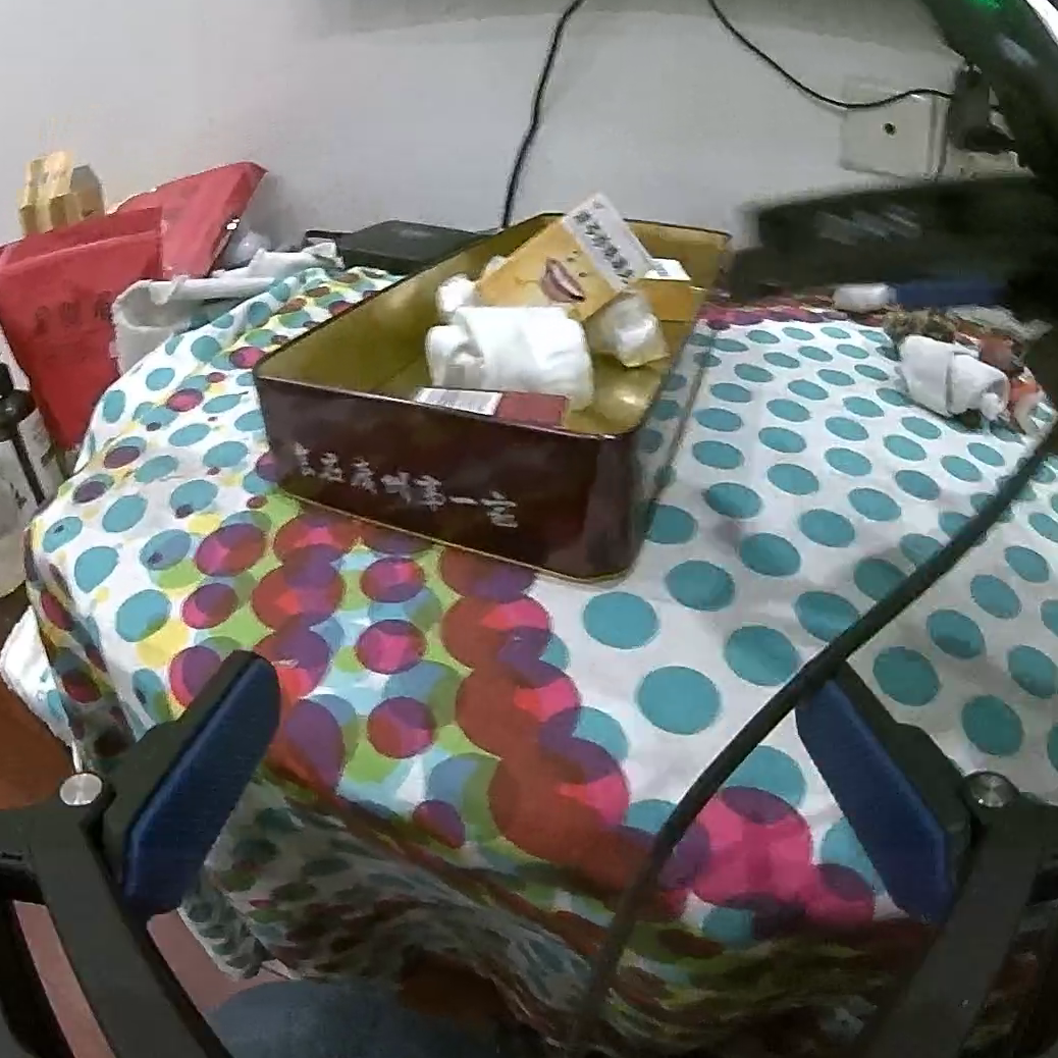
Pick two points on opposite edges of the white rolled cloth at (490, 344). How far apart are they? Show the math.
True size ≈ 7.3 cm
Opposite edges: (427, 335), (591, 360)
Size in pixels = √((591 − 427)² + (360 − 335)²) = 166 px
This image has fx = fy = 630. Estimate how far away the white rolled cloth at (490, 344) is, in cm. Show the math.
Distance = focal length × true size ÷ size in pixels = 630 × 7.3 ÷ 166 = 27.7 cm
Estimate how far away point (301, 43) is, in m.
0.521
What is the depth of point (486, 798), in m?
0.143
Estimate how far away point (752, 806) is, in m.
0.137
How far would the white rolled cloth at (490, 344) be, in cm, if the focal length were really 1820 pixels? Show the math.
Distance = focal length × true size ÷ size in pixels = 1820 × 7.3 ÷ 166 = 80.0 cm
